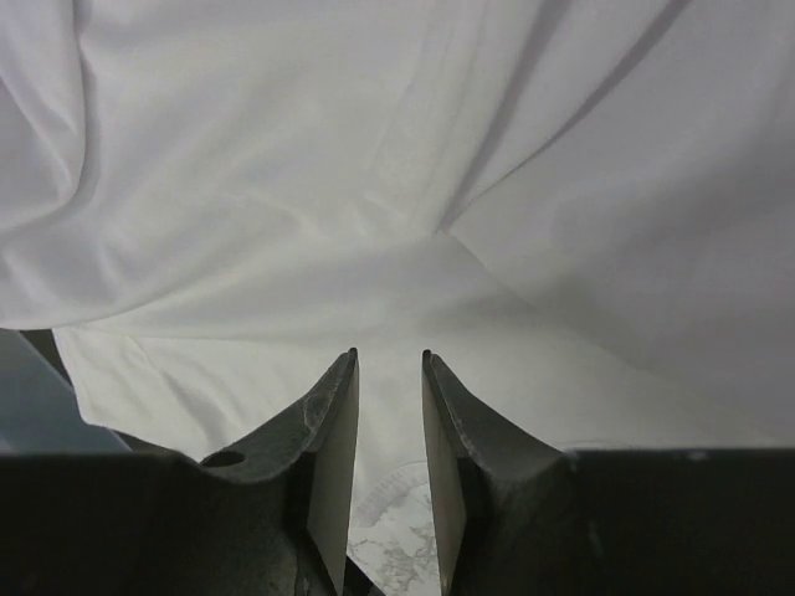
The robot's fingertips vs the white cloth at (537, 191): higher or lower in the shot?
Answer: lower
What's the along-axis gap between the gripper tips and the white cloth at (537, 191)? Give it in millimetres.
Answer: 34 mm
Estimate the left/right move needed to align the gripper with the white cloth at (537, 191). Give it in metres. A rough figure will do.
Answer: right by 0.04 m
